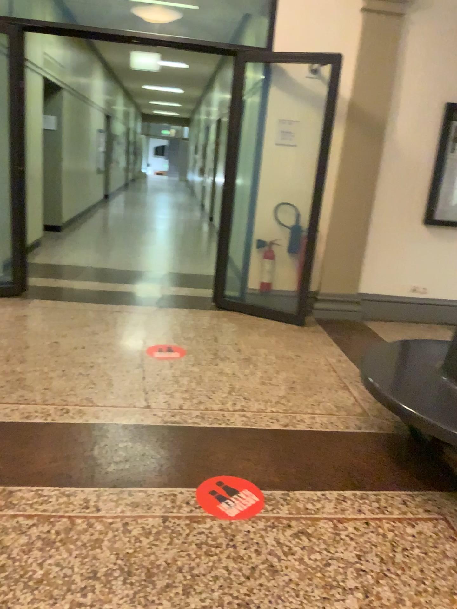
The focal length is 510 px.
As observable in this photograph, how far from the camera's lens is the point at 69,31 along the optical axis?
4312mm

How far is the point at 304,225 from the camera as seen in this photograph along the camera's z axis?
487 cm

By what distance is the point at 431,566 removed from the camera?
6.30 feet

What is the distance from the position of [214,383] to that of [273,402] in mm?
424

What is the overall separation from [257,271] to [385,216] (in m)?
1.32

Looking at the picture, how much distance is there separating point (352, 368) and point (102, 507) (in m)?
2.22

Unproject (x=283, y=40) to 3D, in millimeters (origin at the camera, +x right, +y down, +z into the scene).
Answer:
(490, -2267, 4473)

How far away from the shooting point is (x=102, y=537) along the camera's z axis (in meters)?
1.89

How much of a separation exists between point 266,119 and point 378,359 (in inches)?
108

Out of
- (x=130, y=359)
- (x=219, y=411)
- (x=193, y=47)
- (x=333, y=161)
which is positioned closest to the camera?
(x=219, y=411)

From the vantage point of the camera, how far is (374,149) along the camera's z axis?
4734mm

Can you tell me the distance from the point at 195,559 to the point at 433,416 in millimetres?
1129

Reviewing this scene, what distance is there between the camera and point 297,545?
6.42 feet

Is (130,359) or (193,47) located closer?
(130,359)

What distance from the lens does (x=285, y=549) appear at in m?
1.93

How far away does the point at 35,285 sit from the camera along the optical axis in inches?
193

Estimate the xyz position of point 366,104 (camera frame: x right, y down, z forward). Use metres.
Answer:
(1.25, -1.74, 4.58)

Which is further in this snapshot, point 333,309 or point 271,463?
point 333,309

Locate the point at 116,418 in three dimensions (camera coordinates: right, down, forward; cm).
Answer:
(-60, 65, 274)

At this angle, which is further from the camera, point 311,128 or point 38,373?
point 311,128

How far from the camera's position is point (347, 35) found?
4.39m

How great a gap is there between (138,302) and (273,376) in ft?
5.83

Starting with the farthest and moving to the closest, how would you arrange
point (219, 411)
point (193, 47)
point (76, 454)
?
point (193, 47)
point (219, 411)
point (76, 454)
